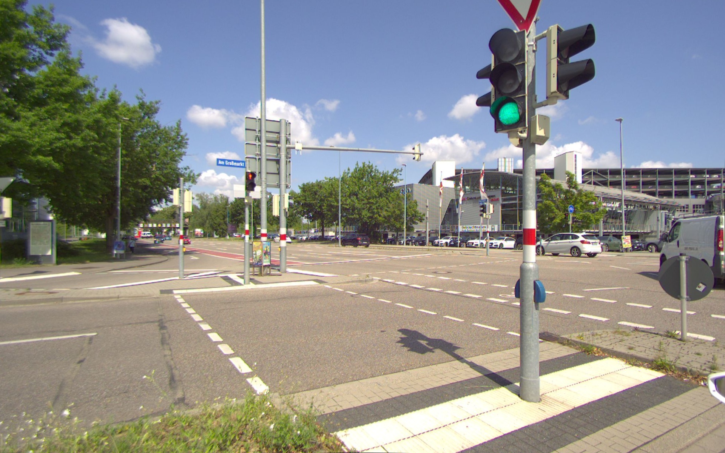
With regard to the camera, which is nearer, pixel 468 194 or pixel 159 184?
pixel 159 184

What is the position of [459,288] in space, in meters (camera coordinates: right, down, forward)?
(2.47, 1.50, 9.76)

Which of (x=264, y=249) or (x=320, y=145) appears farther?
(x=320, y=145)

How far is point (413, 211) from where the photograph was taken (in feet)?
167

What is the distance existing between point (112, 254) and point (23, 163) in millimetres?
8400

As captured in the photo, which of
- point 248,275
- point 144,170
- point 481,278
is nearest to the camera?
point 481,278

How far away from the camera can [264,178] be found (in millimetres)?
15835

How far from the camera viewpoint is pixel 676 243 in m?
12.3

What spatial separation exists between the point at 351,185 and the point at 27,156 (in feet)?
134

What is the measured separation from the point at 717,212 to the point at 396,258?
1353 cm

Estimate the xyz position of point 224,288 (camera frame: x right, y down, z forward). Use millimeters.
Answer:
(-3662, 1483, 9645)

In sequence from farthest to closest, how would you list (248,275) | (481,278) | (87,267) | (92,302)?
(87,267) → (248,275) → (481,278) → (92,302)

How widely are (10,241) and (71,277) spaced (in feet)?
53.7

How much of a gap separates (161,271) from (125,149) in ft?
62.0

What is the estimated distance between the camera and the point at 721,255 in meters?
9.70

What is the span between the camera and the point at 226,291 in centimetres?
925

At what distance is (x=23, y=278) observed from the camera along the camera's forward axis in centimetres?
1415

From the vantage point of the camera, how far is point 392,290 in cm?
942

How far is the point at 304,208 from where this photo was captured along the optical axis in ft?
216

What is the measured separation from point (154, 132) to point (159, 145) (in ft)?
9.37

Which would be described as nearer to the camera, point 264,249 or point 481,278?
point 481,278

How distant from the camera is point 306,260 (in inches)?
823

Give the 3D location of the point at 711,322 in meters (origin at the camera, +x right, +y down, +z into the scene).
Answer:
(5.85, 1.51, 6.28)
